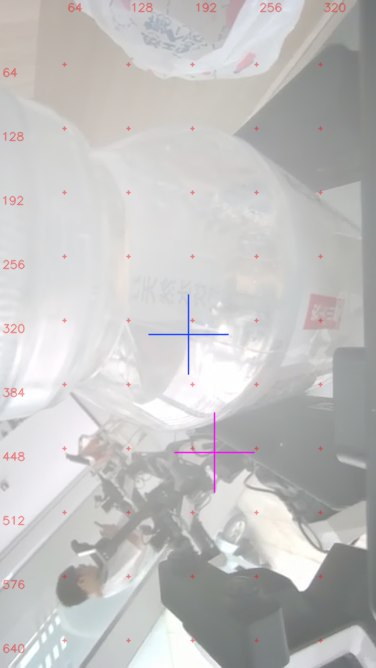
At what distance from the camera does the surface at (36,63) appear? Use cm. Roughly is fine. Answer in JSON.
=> {"value_cm": 77}
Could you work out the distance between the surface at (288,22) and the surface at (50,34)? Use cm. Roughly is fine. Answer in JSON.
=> {"value_cm": 59}
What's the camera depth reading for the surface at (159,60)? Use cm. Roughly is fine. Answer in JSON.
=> {"value_cm": 44}
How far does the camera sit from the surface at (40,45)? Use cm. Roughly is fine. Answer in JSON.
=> {"value_cm": 73}
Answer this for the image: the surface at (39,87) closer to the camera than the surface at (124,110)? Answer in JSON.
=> {"value": false}
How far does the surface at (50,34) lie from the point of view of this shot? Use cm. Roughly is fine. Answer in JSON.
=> {"value_cm": 70}
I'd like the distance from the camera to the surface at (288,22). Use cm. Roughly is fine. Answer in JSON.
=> {"value_cm": 36}
